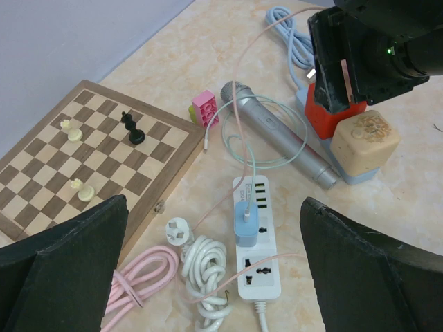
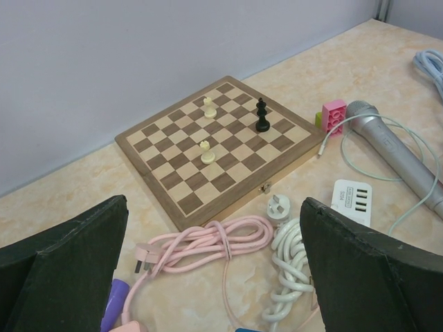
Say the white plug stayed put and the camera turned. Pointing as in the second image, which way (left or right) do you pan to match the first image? right
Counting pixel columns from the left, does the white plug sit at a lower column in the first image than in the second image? yes
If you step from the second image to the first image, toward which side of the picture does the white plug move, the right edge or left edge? left edge
